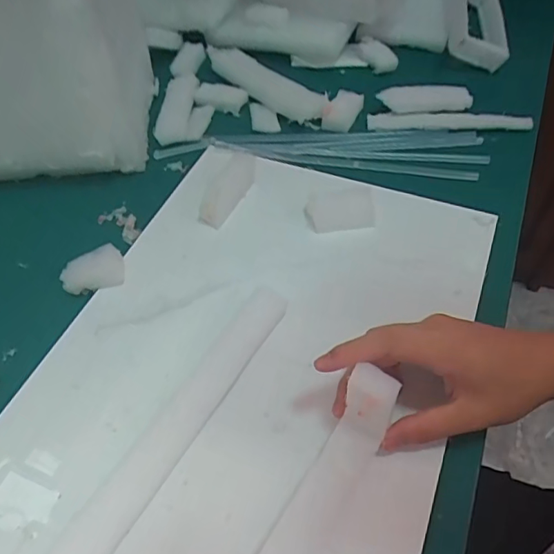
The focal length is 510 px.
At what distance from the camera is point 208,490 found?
336 mm

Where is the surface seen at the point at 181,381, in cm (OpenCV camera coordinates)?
(-7.1, 7.8, 38.3)

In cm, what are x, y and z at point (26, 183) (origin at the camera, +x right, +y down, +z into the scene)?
(-26.1, -9.8, 53.4)

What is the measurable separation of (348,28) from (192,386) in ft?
1.626

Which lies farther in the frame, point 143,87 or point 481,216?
point 143,87

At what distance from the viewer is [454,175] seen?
1.727ft

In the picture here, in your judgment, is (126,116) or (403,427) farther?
(126,116)

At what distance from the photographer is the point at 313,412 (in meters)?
0.361

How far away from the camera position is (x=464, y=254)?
1.478 feet

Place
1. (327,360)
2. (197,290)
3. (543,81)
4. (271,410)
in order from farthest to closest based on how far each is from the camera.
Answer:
1. (543,81)
2. (197,290)
3. (271,410)
4. (327,360)

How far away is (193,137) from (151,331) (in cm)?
25.1

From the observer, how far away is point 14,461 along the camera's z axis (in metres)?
0.350

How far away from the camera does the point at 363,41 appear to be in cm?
66.7

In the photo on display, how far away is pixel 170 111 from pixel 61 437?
380 millimetres

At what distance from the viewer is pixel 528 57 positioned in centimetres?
63.6

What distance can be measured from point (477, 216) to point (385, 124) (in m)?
0.162

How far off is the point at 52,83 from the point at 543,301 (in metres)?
1.252

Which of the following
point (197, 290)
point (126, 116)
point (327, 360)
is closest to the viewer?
point (327, 360)

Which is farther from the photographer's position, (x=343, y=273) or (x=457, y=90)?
(x=457, y=90)

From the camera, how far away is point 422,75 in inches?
22.38

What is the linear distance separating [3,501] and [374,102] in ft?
1.659

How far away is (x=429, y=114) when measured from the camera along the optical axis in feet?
1.857

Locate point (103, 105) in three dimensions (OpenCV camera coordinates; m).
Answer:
(-0.154, -0.152, 0.455)
